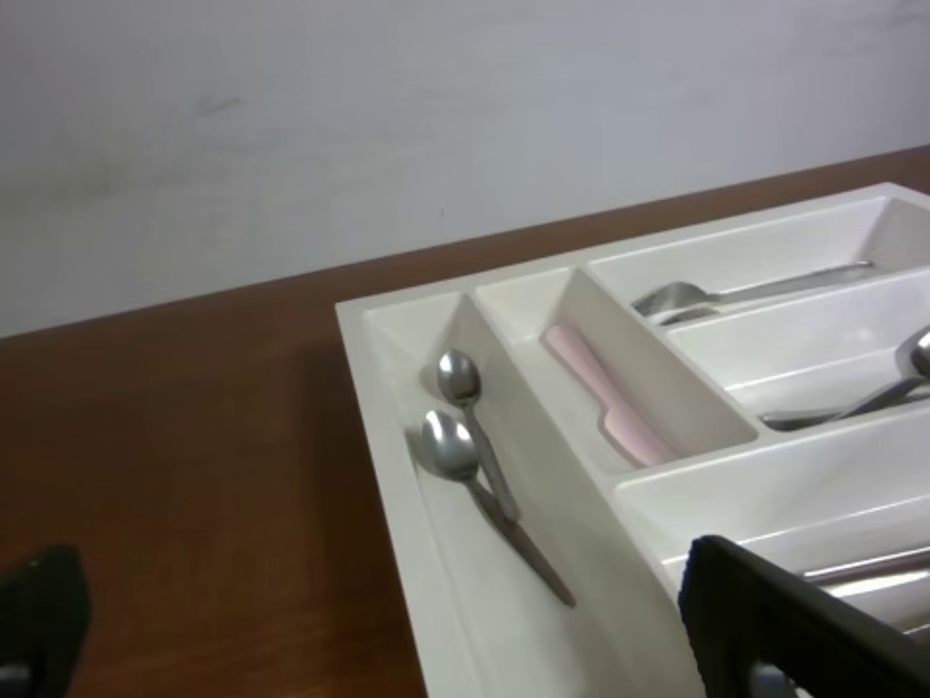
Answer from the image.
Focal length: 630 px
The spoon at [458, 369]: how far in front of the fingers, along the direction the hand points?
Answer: About 11.3 in
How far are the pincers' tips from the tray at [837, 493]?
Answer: About 11.2 in
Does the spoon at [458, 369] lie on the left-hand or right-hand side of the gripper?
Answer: Right
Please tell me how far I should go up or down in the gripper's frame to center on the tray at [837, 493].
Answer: Down 4.5 in
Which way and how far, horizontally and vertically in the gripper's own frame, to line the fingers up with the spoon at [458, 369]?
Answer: Right 1.7 in / down 4.6 in
